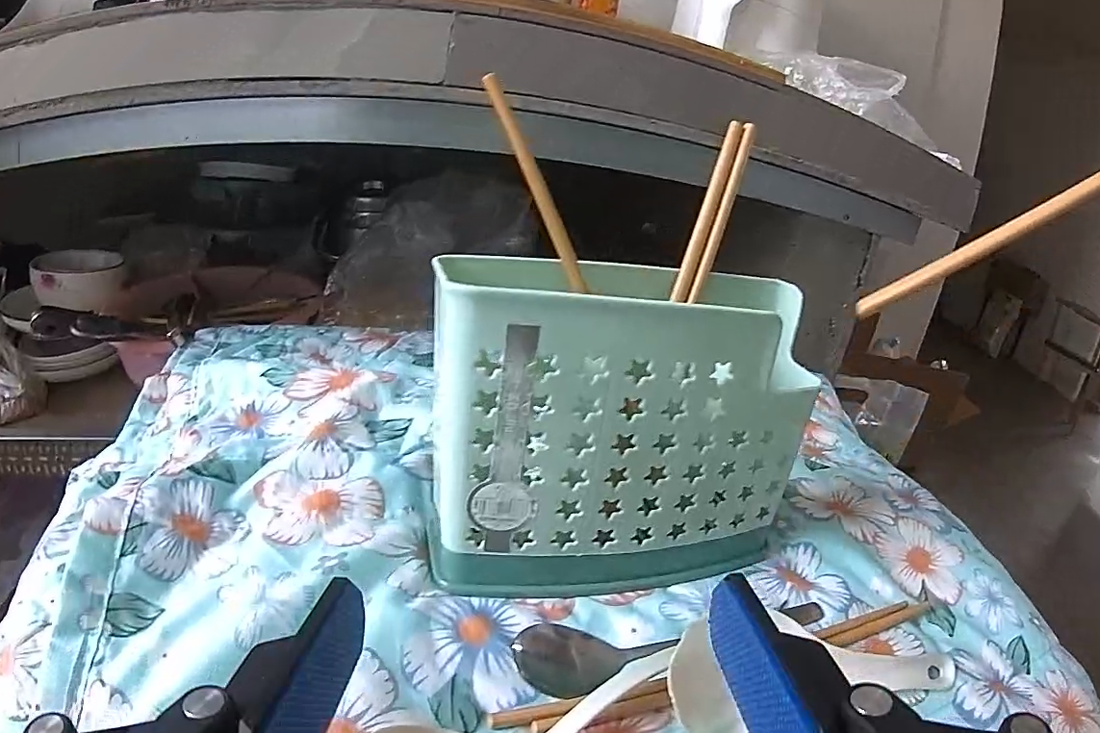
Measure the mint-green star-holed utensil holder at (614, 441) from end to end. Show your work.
Real size ≈ 15.3 cm
Endpoints: (622, 588), (627, 265)
Size in the image = √((627 − 622)² + (588 − 265)²) = 323 px
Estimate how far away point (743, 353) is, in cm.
22.8
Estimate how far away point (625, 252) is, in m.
0.785
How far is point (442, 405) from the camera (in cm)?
22.9
